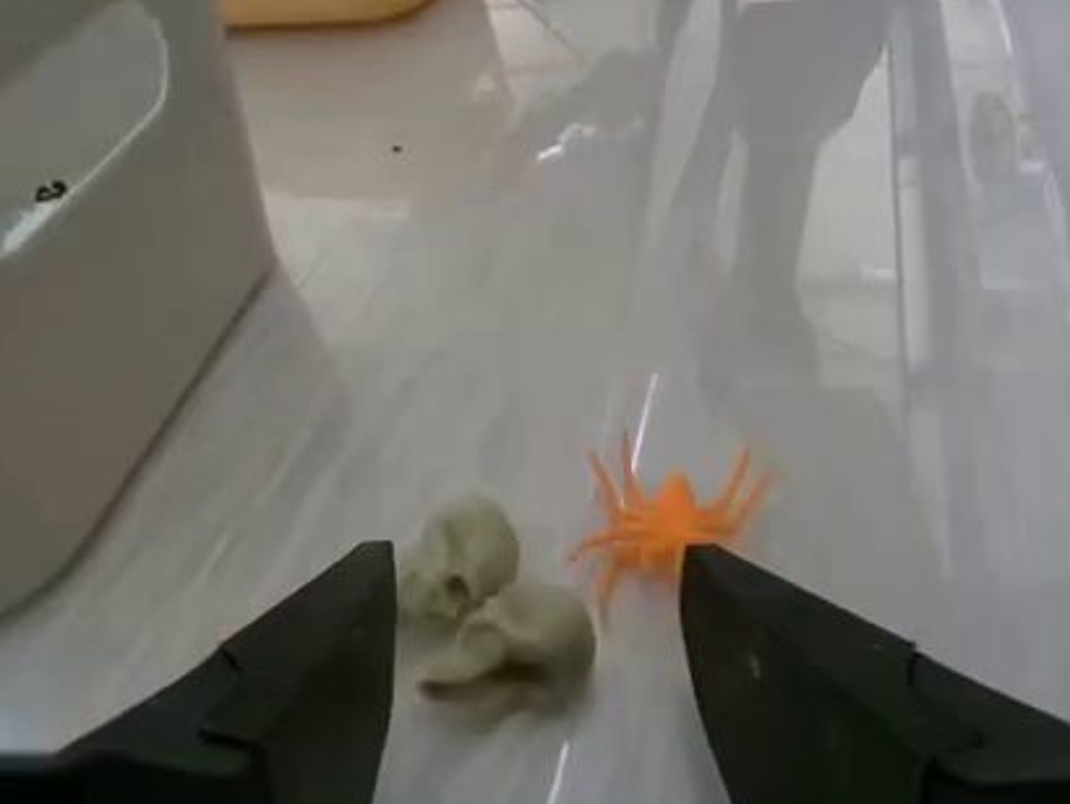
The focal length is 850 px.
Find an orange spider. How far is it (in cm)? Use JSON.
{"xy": [661, 525], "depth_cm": 13.0}
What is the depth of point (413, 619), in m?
0.12
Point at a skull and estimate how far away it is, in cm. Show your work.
Position in the image: (460, 567)
Opposite edges: (425, 528), (483, 602)
Span in pixels = √((483 − 425)² + (602 − 528)²) = 94 px
Actual span ≈ 1.4 cm
Distance = focal length × actual span ÷ span in pixels = 850 × 1.4 ÷ 94 = 12.7 cm
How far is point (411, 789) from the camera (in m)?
0.11
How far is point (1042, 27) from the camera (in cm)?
22.2
